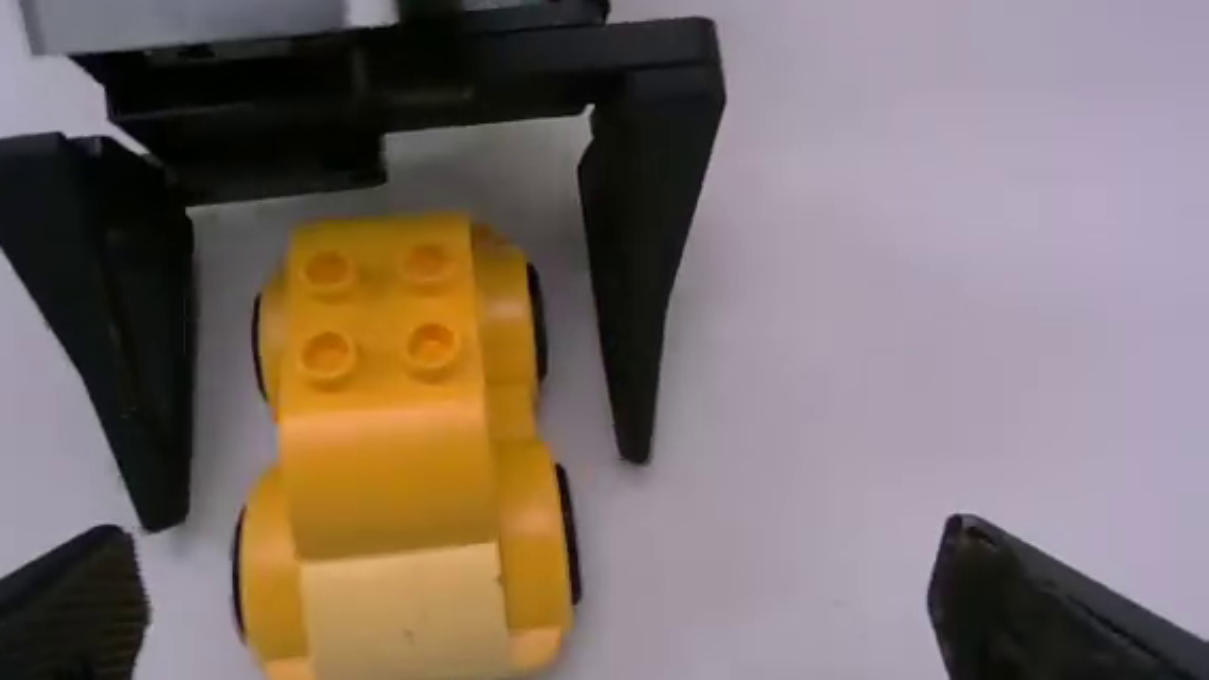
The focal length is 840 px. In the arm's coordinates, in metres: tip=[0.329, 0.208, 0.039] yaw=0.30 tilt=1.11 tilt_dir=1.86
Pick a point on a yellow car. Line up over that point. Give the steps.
Yellow car: at (389, 470)
Where the gripper would land: (533, 675)
Offset right in the picture ≈ -0.023 m
Offset up in the picture ≈ 0.024 m
Picture right, in the arm's axes = (cos(yaw), sin(yaw)) = (cos(0.30), sin(0.30)) = (0.955, 0.296)
Picture up, in the arm's axes = (-sin(yaw), cos(yaw)) = (-0.296, 0.955)
Move = offset right × picture right + offset up × picture up = -0.023 × (0.955, 0.296) + 0.024 × (-0.296, 0.955) = (-0.029, 0.016) m
New position = tip + move = (0.329, 0.208) + (-0.029, 0.016) = (0.300, 0.224) m
Length of the move = √((-0.029)² + 0.016²) = 0.033 m
Already lined up (within 0.02 m)? 0.033 ≥ 0.02, so no
